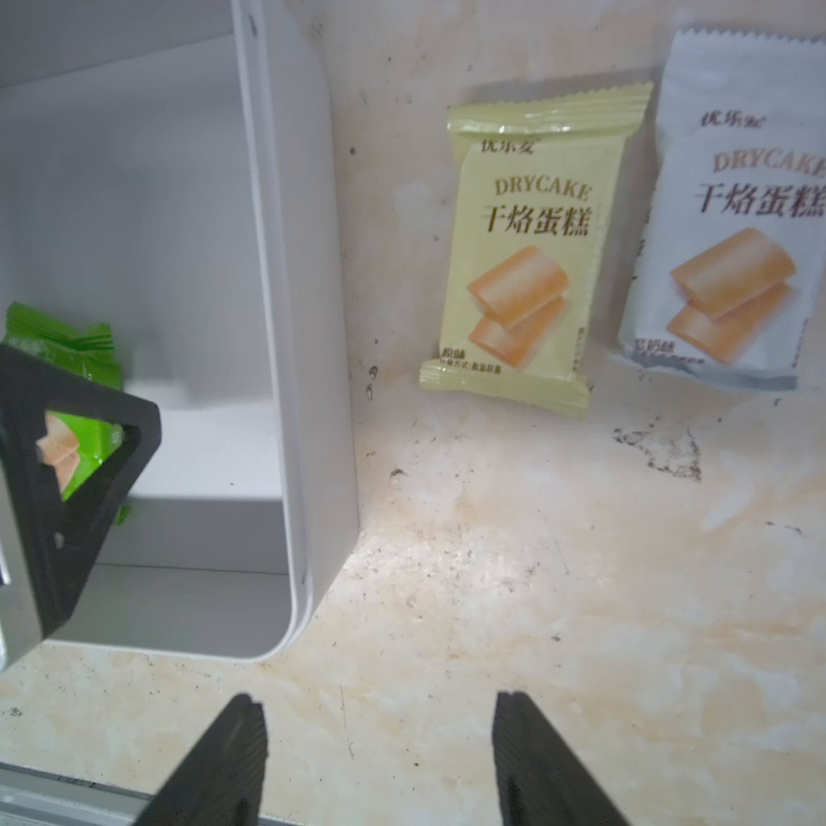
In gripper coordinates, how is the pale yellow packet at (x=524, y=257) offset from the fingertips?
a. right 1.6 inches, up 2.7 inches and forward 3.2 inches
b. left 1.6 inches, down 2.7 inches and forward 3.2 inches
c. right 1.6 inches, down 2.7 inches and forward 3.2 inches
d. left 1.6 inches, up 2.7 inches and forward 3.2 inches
a
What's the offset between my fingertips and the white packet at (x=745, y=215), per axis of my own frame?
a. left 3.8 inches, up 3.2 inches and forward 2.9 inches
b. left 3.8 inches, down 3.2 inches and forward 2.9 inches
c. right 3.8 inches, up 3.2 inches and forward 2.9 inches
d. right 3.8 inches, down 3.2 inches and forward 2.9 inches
c
